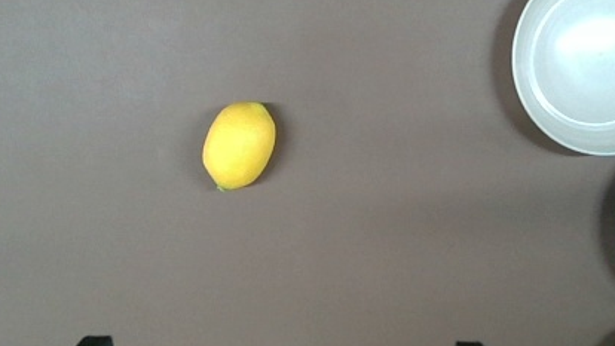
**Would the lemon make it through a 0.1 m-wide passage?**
yes

